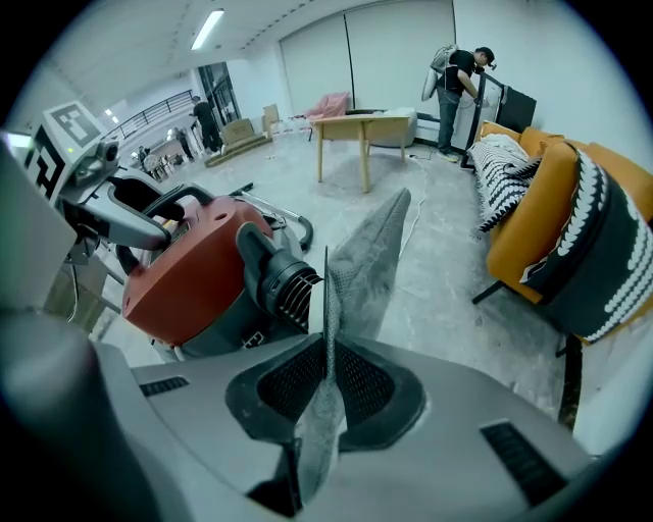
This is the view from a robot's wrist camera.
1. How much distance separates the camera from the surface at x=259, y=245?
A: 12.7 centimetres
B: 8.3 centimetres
A
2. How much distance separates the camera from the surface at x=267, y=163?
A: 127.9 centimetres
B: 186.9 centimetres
B
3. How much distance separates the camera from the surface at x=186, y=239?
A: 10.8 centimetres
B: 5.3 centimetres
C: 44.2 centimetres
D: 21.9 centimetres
A
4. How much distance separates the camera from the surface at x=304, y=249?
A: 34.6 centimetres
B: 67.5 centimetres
B
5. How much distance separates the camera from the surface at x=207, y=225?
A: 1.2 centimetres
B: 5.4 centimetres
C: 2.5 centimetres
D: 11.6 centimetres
D
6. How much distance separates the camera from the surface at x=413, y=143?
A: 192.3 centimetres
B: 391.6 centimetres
A
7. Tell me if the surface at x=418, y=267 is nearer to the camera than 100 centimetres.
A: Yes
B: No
A
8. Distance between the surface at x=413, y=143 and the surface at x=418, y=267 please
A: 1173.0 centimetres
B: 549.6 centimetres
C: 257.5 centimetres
C
